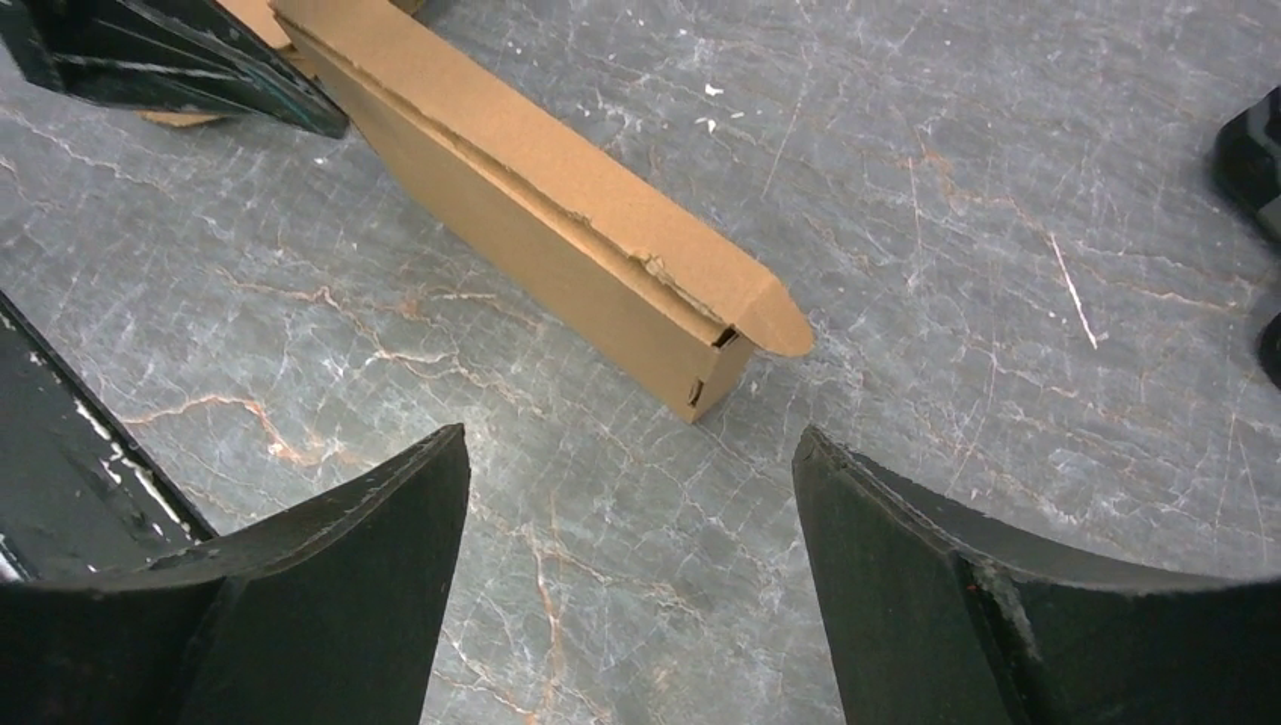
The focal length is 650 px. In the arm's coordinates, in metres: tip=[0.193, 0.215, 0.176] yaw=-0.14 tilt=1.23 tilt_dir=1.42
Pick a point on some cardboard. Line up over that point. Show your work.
Cardboard: pixel (624, 265)
Where the gripper would land: (622, 518)
Offset right in the image ≈ -0.001 m
Offset up in the image ≈ 0.065 m
Image right, in the arm's axes = (cos(yaw), sin(yaw)) = (cos(-0.14), sin(-0.14)) = (0.990, -0.140)
Image up, in the arm's axes = (-sin(yaw), cos(yaw)) = (0.140, 0.990)
Move = offset right · image right + offset up · image up = -0.001 · (0.990, -0.140) + 0.065 · (0.140, 0.990) = (0.008, 0.064) m
Target = tip + move = (0.193, 0.215) + (0.008, 0.064) = (0.201, 0.279) m
Distance to move = √(0.008² + 0.064²) = 0.064 m
Lined up to begin with (within 0.02 m)? 0.064 ≥ 0.02, so no
